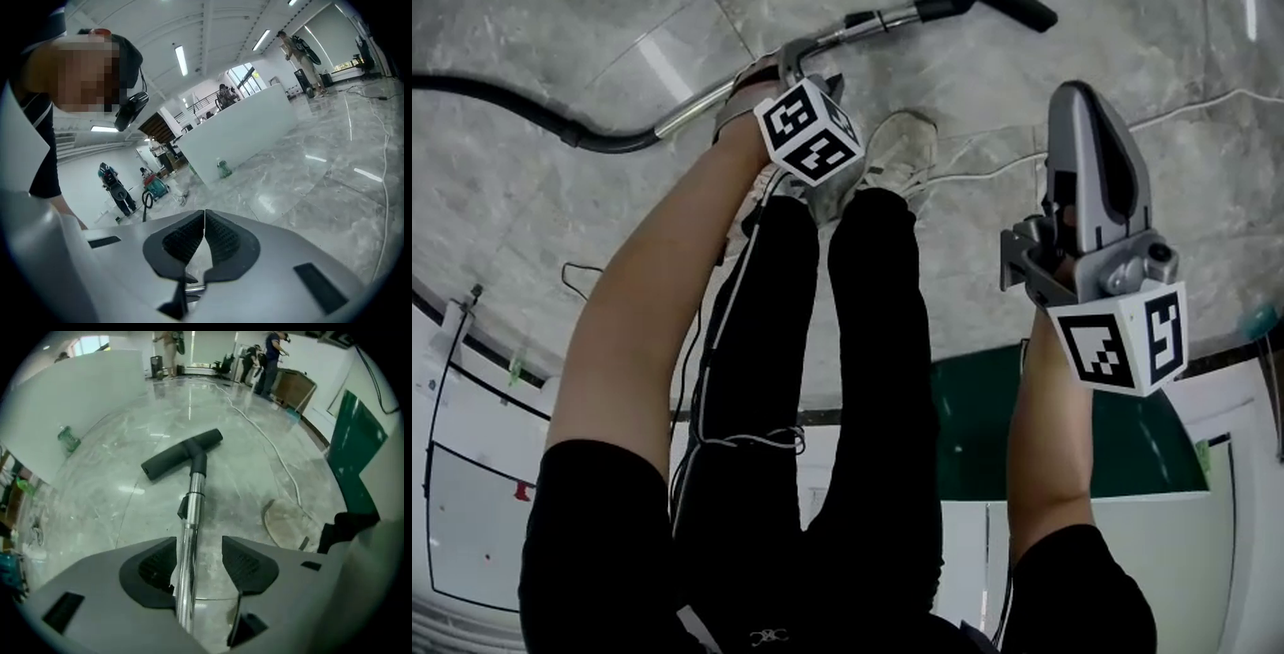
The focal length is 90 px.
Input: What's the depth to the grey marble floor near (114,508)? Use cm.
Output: It's roughly 19.0 centimeters from the lens.
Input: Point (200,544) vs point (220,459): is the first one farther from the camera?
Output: no
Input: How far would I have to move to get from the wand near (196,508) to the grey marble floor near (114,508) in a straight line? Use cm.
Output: About 21.2 centimeters apart.
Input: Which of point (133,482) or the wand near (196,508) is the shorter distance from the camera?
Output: Looks like the wand near (196,508).
